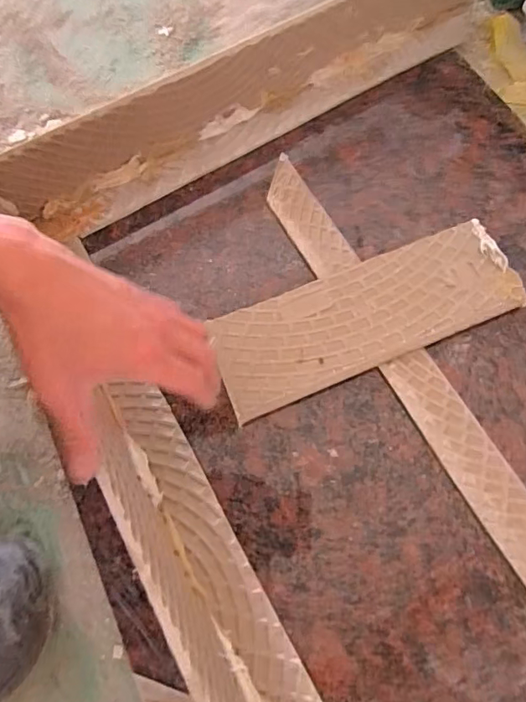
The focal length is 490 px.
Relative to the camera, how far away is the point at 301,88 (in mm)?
551

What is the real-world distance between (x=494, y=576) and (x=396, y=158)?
0.419m

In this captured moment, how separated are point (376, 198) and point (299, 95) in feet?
0.527

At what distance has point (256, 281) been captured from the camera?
0.500 m

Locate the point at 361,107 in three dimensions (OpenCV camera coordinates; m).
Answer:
(0.119, -0.296, 0.554)

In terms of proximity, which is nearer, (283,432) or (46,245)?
(46,245)

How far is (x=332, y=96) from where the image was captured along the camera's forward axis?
55.0cm

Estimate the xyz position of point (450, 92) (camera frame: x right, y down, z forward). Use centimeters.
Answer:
(22.6, -31.3, 54.7)

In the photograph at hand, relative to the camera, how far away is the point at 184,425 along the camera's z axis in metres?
0.467

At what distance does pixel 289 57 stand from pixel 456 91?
209 millimetres

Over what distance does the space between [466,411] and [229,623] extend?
10.36 inches

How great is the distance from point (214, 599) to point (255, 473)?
0.099 meters

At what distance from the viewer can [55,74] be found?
0.604m

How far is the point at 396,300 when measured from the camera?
1.541ft

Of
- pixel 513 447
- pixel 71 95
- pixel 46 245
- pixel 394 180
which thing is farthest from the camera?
pixel 71 95

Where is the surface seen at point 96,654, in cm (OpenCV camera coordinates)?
(-13.0, 23.6, 43.1)

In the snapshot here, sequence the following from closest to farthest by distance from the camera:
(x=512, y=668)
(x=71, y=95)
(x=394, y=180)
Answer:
(x=512, y=668) → (x=394, y=180) → (x=71, y=95)

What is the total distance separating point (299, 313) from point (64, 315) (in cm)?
23.3

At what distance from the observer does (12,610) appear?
0.399 metres

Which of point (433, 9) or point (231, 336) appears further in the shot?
point (433, 9)

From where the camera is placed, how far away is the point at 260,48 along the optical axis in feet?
1.551

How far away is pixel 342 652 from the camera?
0.408 meters
